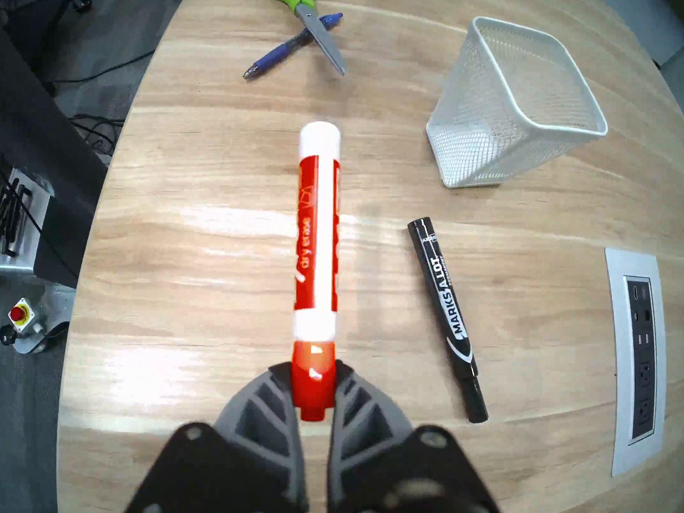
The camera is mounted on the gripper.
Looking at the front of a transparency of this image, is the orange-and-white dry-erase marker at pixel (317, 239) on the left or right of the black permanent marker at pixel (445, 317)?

left

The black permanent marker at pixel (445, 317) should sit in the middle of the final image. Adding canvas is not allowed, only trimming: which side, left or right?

left

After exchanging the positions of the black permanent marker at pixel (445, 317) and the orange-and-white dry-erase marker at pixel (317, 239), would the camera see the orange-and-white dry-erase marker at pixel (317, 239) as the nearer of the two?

no

